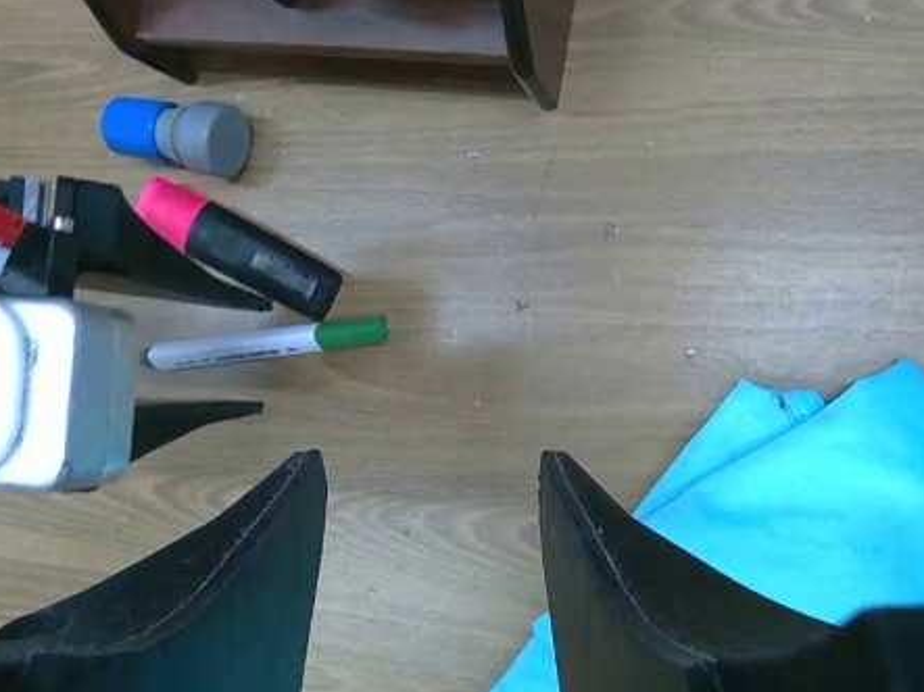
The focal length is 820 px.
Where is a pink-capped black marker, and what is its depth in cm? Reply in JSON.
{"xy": [213, 234], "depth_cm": 36.8}
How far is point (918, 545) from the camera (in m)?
0.271
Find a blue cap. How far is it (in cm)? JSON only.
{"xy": [130, 119], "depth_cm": 37.1}
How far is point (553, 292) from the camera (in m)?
0.339
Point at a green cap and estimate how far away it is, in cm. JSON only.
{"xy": [334, 336], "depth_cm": 35.6}
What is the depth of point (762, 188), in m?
0.316
